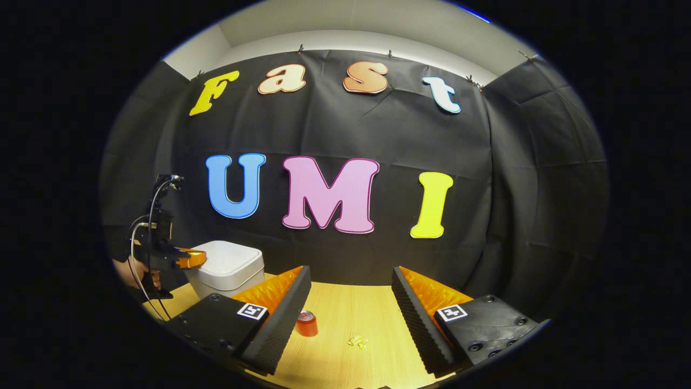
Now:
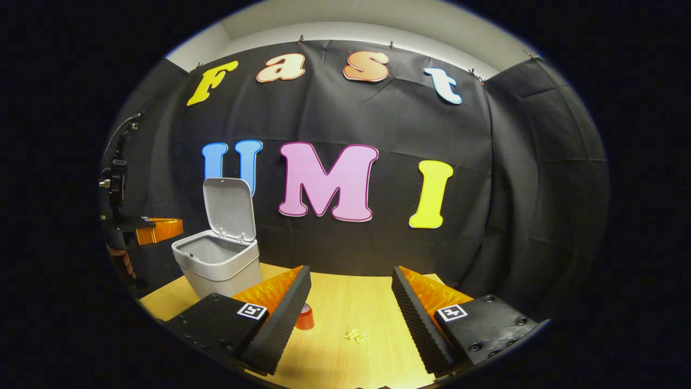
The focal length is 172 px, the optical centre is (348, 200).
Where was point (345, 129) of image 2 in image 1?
[347, 142]
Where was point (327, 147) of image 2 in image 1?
[329, 161]
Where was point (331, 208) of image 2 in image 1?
[333, 220]
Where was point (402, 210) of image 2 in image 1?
[404, 221]
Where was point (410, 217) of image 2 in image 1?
[411, 228]
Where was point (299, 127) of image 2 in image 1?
[301, 140]
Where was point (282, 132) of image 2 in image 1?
[284, 145]
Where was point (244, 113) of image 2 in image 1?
[247, 125]
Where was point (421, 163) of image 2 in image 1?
[421, 175]
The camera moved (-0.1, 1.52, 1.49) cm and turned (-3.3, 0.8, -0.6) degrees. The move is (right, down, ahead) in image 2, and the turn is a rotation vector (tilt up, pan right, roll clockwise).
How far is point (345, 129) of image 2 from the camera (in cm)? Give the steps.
In image 1: (347, 142)
Lens distortion: too large to triangulate
Estimated depth ~ 56.2 cm
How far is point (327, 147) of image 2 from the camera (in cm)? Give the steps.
In image 1: (329, 161)
Lens distortion: too large to triangulate
Estimated depth ~ 56.7 cm
